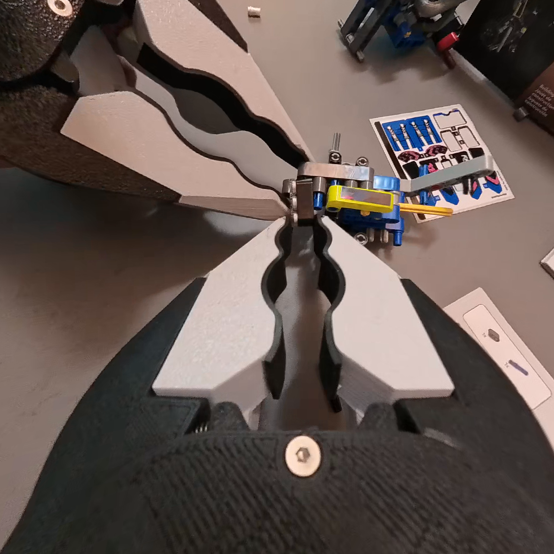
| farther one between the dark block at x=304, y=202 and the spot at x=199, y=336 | The dark block at x=304, y=202. |
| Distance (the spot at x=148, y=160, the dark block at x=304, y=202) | 3 inches. |
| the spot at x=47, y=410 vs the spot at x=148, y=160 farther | The spot at x=47, y=410. |
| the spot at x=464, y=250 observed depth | 7 inches. |
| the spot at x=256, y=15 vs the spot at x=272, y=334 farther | The spot at x=256, y=15. |
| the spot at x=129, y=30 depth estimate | 4 inches. |
